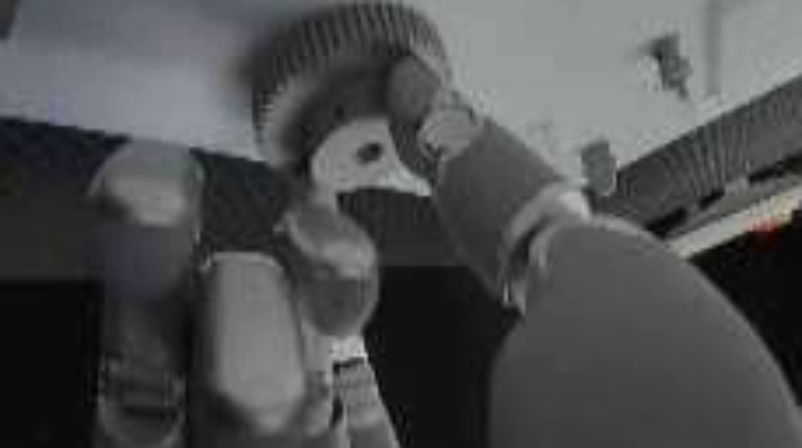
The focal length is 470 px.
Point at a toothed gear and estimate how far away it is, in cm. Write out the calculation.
Position in the image: (327, 71)
Opposite edges: (253, 121), (424, 18)
Apparent size = sqrt((424 - 253)**2 + (121 - 18)**2) = 200 px
Actual size ~ 5.2 cm
Depth = focal length * actual size / apparent size = 470 * 5.2 / 200 = 12.2 cm
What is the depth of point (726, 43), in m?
0.171
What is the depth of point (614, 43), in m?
0.167
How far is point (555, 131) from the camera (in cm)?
22.4
